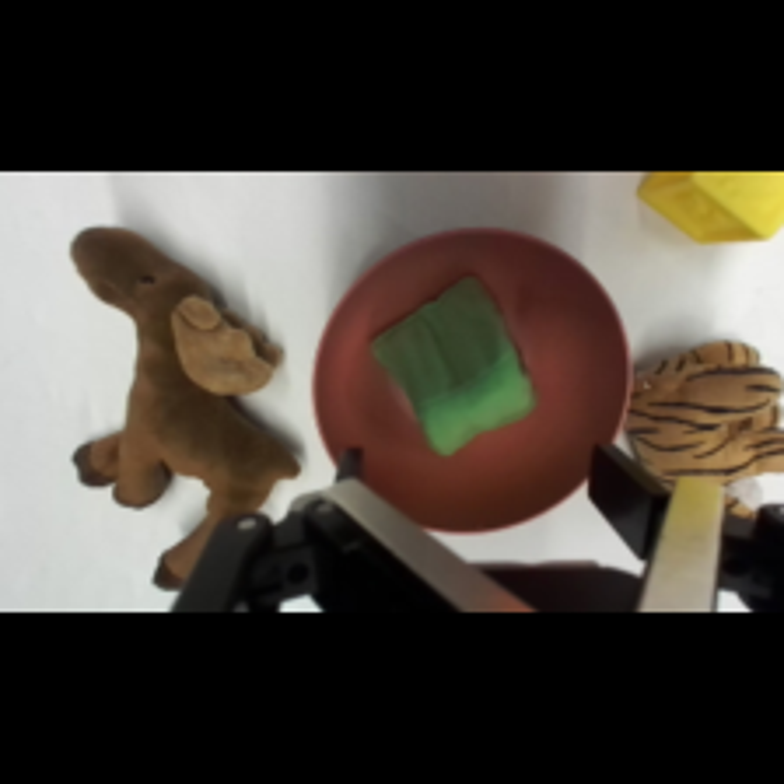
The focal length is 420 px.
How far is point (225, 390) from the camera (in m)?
0.23
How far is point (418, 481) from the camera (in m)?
0.28
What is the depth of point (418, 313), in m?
0.26
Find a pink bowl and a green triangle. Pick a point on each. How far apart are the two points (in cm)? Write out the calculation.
Pink bowl: at (579, 334), depth: about 25.0 cm
Green triangle: at (453, 362), depth: about 24.1 cm
Offset in the image plane: about 7.7 cm
Depth offset = 25.0 - 24.1 = 0.9 cm
Straight-line distance = sqrt(offset in the image plane^2 + depth offset^2) = sqrt(7.7^2 + 0.9^2) = 7.8 cm
